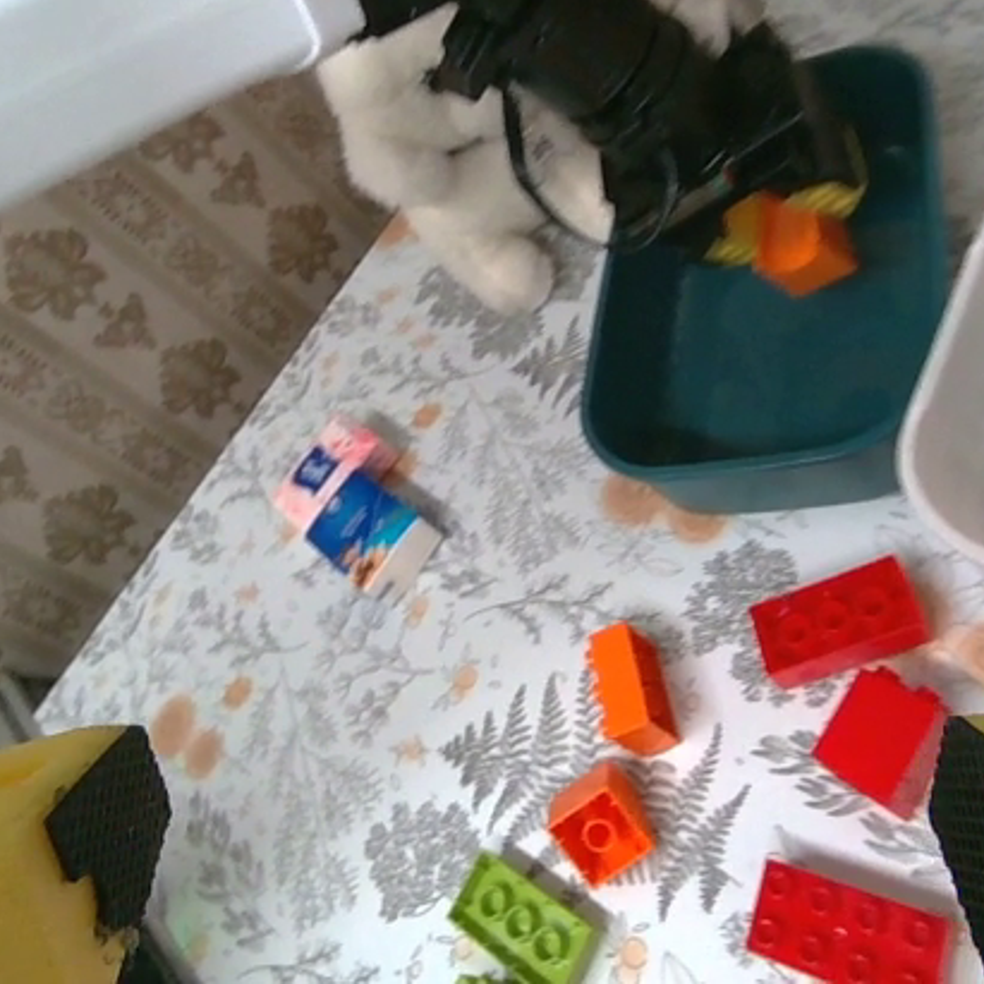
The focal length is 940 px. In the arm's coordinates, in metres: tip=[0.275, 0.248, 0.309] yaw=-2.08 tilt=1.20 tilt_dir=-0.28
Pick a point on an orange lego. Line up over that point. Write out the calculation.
Orange lego: pixel (623, 661)
Going straight down, the gripper lands: below the image
Error right in the image ≈ -0.112 m
Error up in the image ≈ 0.140 m
Image right, in the arm's axes = (cos(yaw), sin(yaw)) = (cos(-2.08), sin(-2.08)) = (-0.487, -0.873)
Image up, in the arm's axes = (-sin(yaw), cos(yaw)) = (0.873, -0.487)
Move = error right * image right + error up * image up = -0.112 * (-0.487, -0.873) + 0.140 * (0.873, -0.487) = (0.177, 0.030) m
New position = tip + move = (0.275, 0.248) + (0.177, 0.030) = (0.452, 0.278) m
Distance to move = sqrt(0.177^2 + 0.030^2) = 0.180 m
Lined up already (within 0.02 m)? 0.180 >= 0.02, so no
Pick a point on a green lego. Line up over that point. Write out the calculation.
Green lego: pixel (501, 910)
Going straight down, the gripper lands: below the image
Error right in the image ≈ -0.187 m
Error up in the image ≈ 0.057 m
Image right, in the arm's axes = (cos(yaw), sin(yaw)) = (cos(-2.08), sin(-2.08)) = (-0.487, -0.873)
Image up, in the arm's axes = (-sin(yaw), cos(yaw)) = (0.873, -0.487)
Move = error right * image right + error up * image up = -0.187 * (-0.487, -0.873) + 0.057 * (0.873, -0.487) = (0.141, 0.135) m
New position = tip + move = (0.275, 0.248) + (0.141, 0.135) = (0.416, 0.383) m
Distance to move = sqrt(0.141^2 + 0.135^2) = 0.195 m
Lined up already (within 0.02 m)? 0.195 >= 0.02, so no
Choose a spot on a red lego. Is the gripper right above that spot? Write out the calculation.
Red lego: pixel (831, 626)
Going straight down, the gripper lands: below the image
Error right in the image ≈ -0.025 m
Error up in the image ≈ 0.137 m
Image right, in the arm's axes = (cos(yaw), sin(yaw)) = (cos(-2.08), sin(-2.08)) = (-0.487, -0.873)
Image up, in the arm's axes = (-sin(yaw), cos(yaw)) = (0.873, -0.487)
Move = error right * image right + error up * image up = -0.025 * (-0.487, -0.873) + 0.137 * (0.873, -0.487) = (0.132, -0.045) m
New position = tip + move = (0.275, 0.248) + (0.132, -0.045) = (0.407, 0.203) m
Distance to move = sqrt(0.132^2 + (-0.045)^2) = 0.139 m
Lined up (within 0.02 m)? 0.139 >= 0.02, so no
